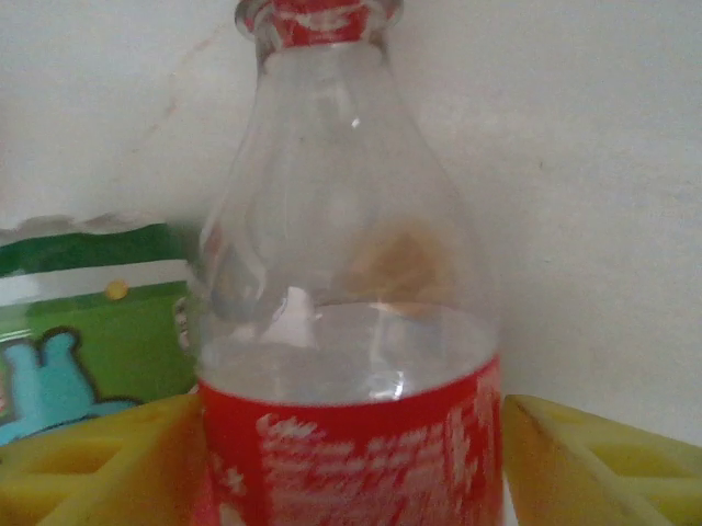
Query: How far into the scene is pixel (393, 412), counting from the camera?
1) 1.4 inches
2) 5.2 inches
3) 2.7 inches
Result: 3)
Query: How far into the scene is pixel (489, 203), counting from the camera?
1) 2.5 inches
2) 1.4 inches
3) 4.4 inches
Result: 3)
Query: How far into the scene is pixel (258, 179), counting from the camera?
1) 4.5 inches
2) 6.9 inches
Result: 1)
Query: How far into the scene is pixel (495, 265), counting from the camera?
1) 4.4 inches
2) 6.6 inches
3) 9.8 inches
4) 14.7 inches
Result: 1)
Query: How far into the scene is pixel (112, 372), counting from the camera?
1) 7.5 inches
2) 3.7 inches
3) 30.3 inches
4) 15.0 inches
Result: 2)
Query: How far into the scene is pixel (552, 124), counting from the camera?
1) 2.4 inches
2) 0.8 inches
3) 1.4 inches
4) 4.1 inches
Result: 4)
